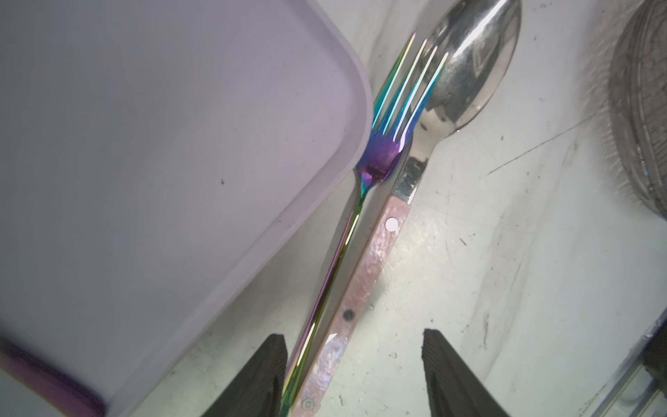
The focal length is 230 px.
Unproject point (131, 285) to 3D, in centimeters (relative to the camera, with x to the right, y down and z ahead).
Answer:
(-8.5, 3.0, 9.6)

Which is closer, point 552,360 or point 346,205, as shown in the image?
point 346,205

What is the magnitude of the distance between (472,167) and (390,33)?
0.07m

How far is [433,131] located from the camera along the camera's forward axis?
0.10 m

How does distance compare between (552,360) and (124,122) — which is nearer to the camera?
(124,122)

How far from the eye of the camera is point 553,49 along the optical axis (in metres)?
0.12

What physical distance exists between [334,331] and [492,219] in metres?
0.10

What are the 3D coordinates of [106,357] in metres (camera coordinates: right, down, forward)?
(-0.097, 0.059, 0.097)

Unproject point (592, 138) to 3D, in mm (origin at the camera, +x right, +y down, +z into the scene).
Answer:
(145, -37, 133)

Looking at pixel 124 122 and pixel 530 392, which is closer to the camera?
pixel 124 122

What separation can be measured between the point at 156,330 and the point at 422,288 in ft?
0.41

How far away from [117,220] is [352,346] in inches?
4.62

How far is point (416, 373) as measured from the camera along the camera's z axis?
13.1 centimetres

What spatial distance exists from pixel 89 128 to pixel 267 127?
0.213 feet

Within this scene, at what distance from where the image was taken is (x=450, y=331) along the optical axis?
13.1 cm

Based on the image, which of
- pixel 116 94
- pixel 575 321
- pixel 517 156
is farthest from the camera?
pixel 575 321

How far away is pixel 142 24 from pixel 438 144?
0.431 ft

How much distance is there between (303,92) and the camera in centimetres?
10.0

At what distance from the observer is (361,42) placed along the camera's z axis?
0.10 m

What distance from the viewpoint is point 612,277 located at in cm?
14.9

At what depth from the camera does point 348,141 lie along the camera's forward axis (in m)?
0.11

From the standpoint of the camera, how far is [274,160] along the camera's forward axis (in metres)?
0.10

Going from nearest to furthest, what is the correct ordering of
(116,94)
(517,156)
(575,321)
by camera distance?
(116,94)
(517,156)
(575,321)
